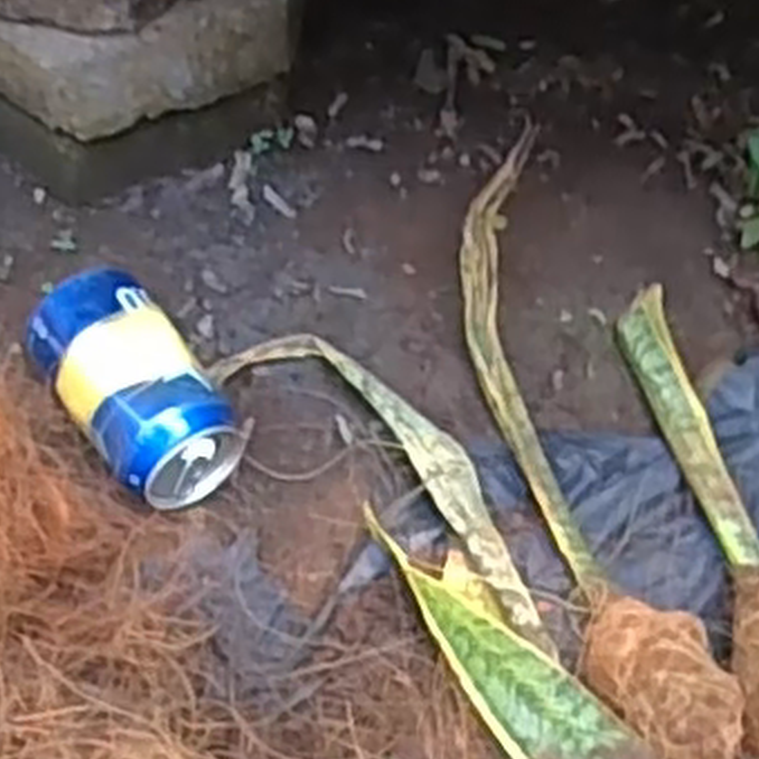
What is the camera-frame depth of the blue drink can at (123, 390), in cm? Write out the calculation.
Opposite edges: (60, 281), (210, 494)
True span across the view ≈ 12.7 cm
Span in the image = √((210 − 60)² + (494 − 281)²) = 261 px
Focal length ≈ 1270 px
Depth = focal length × true span ÷ span in the image = 1270 × 12.7 ÷ 261 = 61.8 cm
